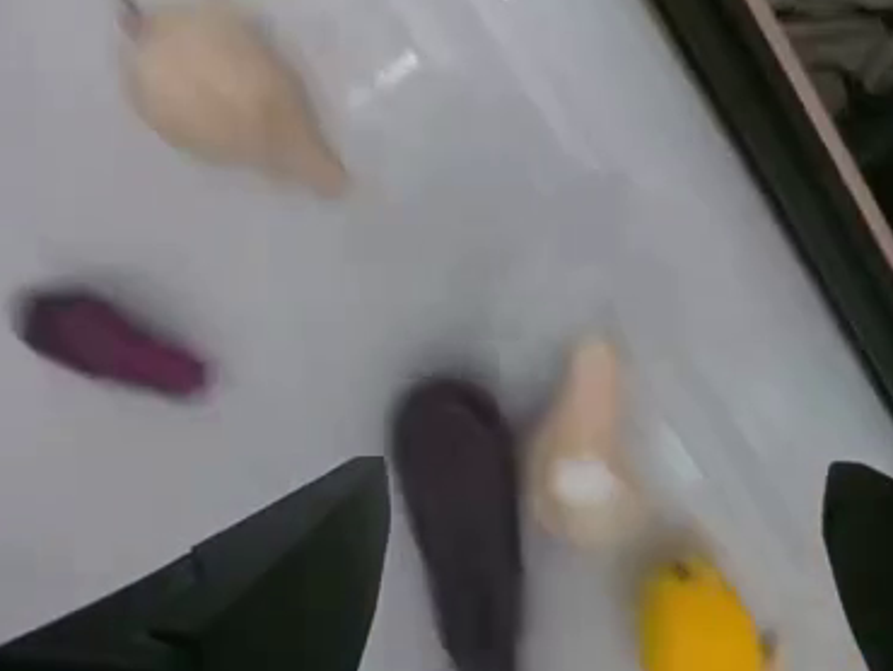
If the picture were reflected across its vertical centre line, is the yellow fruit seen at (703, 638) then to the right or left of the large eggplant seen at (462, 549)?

left

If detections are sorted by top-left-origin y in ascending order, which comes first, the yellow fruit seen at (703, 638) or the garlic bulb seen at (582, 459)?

the garlic bulb

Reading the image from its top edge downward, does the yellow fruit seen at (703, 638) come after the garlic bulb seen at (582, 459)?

yes

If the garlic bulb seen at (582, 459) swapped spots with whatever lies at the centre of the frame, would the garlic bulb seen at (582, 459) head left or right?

left

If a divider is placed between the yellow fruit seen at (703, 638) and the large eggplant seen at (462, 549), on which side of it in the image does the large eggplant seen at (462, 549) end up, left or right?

left

